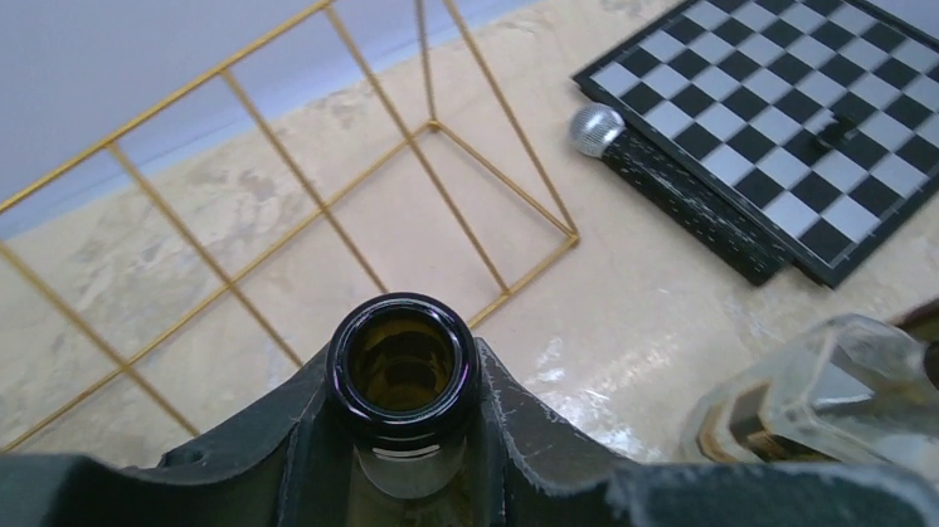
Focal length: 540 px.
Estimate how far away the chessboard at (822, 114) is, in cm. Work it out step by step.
True span ≈ 31.1 cm
Edges: (683, 2), (926, 198)
Apparent span = sqrt((926 - 683)^2 + (198 - 2)^2) = 312 px
Depth = focal length * true span / apparent span = 540 * 31.1 / 312 = 53.8 cm
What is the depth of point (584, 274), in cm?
49.4
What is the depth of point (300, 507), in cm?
7.1
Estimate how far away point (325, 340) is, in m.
0.484
